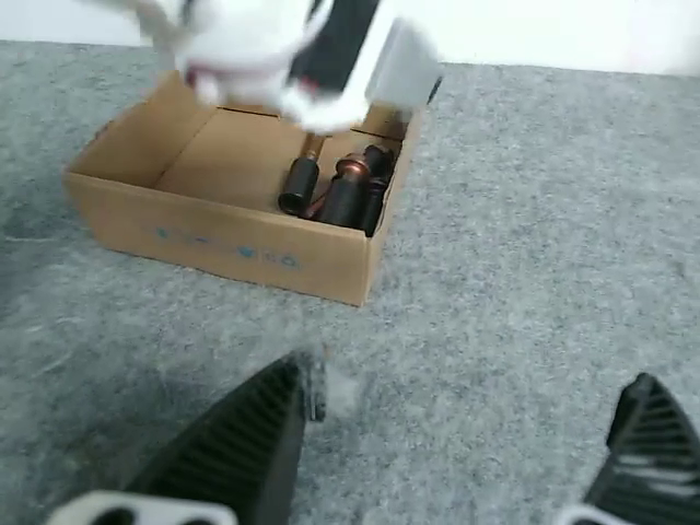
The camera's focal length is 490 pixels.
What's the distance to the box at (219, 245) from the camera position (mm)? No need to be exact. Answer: 244 mm.
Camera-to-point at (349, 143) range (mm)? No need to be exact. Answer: 363 mm.
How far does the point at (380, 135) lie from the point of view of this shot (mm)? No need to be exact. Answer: 372 mm.
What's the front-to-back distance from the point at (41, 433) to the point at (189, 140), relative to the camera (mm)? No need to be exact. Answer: 144 mm.
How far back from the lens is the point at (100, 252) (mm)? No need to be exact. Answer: 268 mm.
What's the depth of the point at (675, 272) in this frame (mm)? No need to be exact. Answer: 291 mm.
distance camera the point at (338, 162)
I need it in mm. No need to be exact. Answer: 316 mm.
